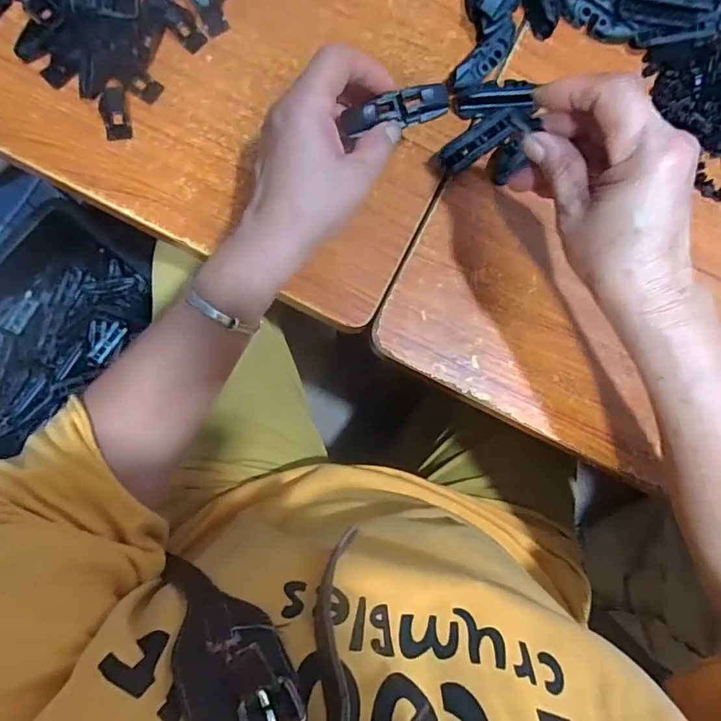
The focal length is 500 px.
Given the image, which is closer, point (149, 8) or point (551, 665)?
point (551, 665)

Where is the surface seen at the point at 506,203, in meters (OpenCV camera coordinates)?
(0.117, -0.125, 0.396)

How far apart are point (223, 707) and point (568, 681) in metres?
0.15

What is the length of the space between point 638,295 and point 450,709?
0.22m

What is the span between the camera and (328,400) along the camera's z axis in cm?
95.0

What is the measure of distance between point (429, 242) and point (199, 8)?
0.26 m

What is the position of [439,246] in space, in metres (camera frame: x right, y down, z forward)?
(0.062, -0.089, 0.388)

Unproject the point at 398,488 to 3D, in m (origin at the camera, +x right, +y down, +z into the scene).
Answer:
(0.034, 0.113, 0.438)

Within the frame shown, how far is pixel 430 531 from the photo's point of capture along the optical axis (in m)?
0.34

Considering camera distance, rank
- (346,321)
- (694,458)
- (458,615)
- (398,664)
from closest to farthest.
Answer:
(398,664) < (458,615) < (694,458) < (346,321)

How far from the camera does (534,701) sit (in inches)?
8.39

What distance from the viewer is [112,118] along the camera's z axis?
0.38m

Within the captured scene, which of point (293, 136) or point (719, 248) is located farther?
point (719, 248)

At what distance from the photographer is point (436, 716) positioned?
0.20 m

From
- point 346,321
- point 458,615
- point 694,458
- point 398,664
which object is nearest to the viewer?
point 398,664

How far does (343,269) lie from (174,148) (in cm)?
16.3

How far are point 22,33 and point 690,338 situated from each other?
0.52m

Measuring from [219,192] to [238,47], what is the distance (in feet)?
0.41

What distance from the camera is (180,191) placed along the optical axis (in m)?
0.38

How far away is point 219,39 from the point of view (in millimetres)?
398

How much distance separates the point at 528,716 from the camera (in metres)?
0.20

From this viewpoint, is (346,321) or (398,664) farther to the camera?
(346,321)

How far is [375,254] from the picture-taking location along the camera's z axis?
1.253 feet
